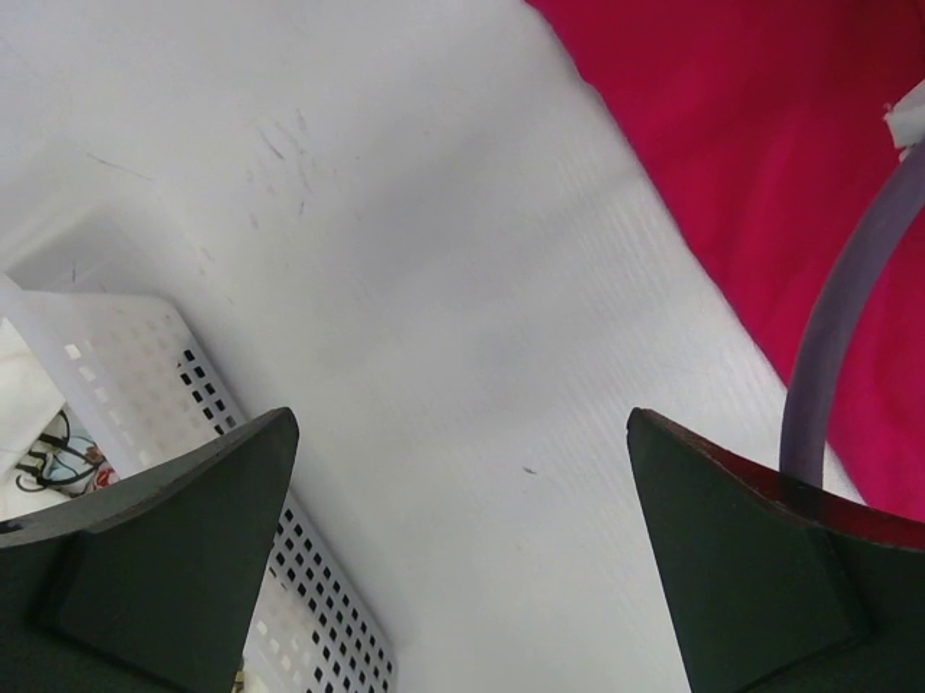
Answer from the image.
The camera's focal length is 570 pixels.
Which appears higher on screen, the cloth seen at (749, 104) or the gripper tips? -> the cloth seen at (749, 104)
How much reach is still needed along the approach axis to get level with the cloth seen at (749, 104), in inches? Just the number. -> 5.1
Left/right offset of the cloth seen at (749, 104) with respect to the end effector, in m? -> right: 0.111
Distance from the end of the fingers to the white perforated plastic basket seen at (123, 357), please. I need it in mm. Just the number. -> 188
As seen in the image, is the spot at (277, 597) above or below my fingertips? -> below
